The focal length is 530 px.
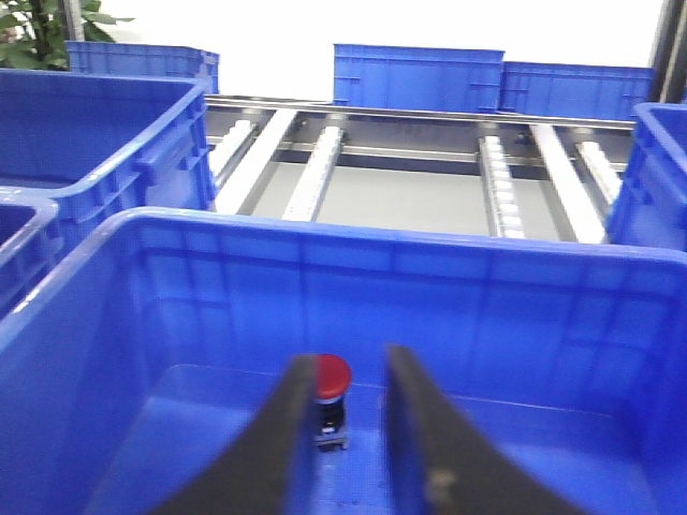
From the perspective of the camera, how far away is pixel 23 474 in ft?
1.011

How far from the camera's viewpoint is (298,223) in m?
0.395

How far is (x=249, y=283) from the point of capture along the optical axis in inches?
16.67

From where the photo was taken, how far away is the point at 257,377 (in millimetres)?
477

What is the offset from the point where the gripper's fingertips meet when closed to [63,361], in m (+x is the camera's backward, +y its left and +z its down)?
(-0.221, 0.178, 0.041)

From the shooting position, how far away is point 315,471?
9.5 centimetres

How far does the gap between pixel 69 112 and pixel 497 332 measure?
0.632 m

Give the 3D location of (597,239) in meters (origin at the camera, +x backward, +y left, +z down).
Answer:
(-0.650, -0.314, -0.007)

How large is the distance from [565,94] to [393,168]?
90.9 cm

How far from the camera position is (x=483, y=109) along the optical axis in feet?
4.488

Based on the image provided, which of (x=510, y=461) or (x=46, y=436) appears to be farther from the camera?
(x=46, y=436)

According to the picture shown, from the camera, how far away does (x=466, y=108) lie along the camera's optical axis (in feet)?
4.500

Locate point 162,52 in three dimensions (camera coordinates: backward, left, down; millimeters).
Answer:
(-1732, 577, -628)

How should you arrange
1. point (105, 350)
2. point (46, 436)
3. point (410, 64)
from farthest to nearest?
point (410, 64)
point (105, 350)
point (46, 436)

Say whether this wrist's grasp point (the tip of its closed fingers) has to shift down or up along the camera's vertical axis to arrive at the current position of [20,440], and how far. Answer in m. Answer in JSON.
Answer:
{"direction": "down", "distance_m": 0.079}

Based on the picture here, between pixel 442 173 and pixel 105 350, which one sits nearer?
pixel 105 350

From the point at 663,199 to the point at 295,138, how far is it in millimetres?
680

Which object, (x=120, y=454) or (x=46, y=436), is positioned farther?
(x=120, y=454)

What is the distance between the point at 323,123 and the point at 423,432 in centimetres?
99.8

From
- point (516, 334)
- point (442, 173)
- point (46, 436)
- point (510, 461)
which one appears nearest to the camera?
point (510, 461)

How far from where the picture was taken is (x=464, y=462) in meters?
0.071

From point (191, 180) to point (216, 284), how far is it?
275 millimetres

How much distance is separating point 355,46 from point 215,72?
0.801 meters

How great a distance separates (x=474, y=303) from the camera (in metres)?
0.400

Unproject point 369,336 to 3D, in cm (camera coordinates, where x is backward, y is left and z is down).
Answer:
(-43.5, -2.4, 7.5)

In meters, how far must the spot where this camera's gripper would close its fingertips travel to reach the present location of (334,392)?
0.269

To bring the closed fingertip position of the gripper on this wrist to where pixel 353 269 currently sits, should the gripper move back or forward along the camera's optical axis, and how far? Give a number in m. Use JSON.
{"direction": "forward", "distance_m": 0.283}
